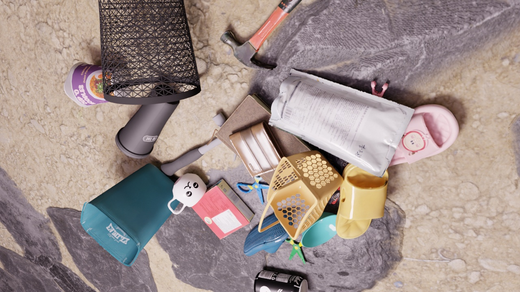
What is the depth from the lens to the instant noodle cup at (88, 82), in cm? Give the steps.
Edges: (85, 62), (85, 107)
Actual size across the line of sight: about 11.8 cm
Size in the image = 107 - 62 = 45 px
Focal length: about 370 px
Distance from the camera = focal length * actual size / size in the image = 370 * 11.8 / 45 = 97.0 cm
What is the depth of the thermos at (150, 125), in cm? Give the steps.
Edges: (174, 89), (122, 152)
Actual size across the line of sight: about 21.8 cm
Size in the image = sqrt((174 - 122)^2 + (152 - 89)^2) = 82 px
Distance from the camera = focal length * actual size / size in the image = 370 * 21.8 / 82 = 98.4 cm
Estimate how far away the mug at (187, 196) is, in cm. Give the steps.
Edges: (168, 209), (200, 177)
Actual size across the line of sight: about 12.7 cm
Size in the image = sqrt((200 - 168)^2 + (209 - 177)^2) = 45 px
Distance from the camera = focal length * actual size / size in the image = 370 * 12.7 / 45 = 104.4 cm
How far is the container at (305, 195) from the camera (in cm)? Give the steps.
Edges: (314, 150), (261, 231)
Actual size across the line of sight: about 21.3 cm
Size in the image = sqrt((314 - 261)^2 + (231 - 150)^2) = 97 px
Distance from the camera = focal length * actual size / size in the image = 370 * 21.3 / 97 = 81.2 cm
